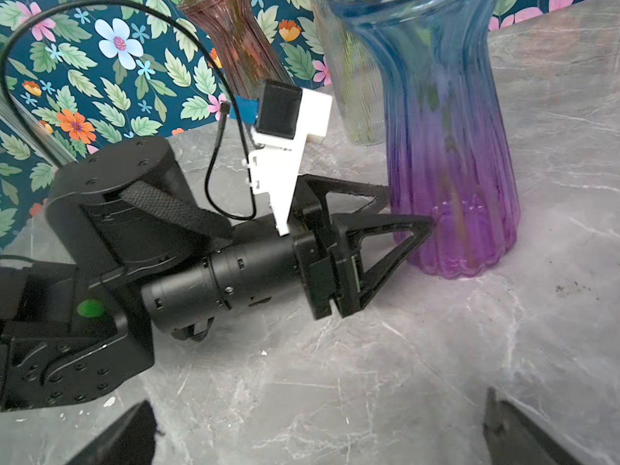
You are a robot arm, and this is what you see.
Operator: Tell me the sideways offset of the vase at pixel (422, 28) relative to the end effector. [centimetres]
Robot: Right 5.8 cm.
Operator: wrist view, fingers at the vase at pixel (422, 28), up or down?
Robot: Up.
